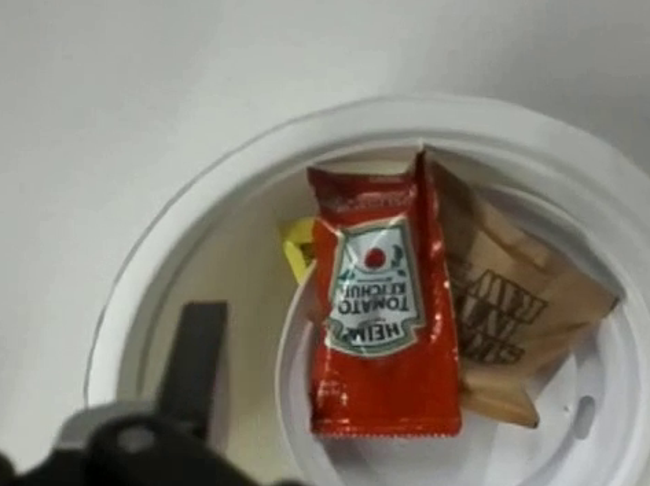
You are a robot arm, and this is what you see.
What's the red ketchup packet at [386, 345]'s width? About 1.2 in across.
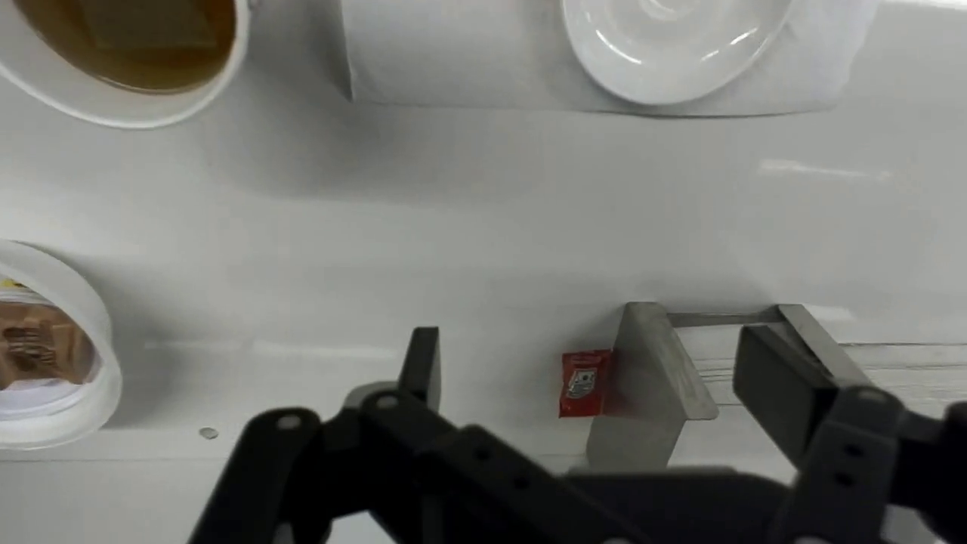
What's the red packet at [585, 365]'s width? About 1.3 in across.
